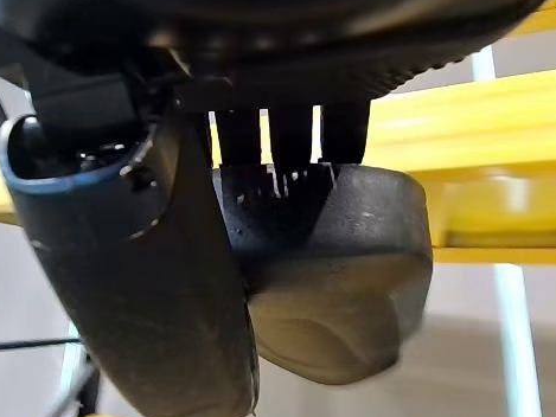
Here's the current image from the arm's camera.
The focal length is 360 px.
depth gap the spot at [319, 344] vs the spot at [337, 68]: 2.9 centimetres
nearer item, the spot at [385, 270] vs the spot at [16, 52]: The spot at [16, 52]
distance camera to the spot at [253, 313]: 8.3 centimetres
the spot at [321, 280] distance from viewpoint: 8.1 centimetres
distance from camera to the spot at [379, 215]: 8.6 centimetres
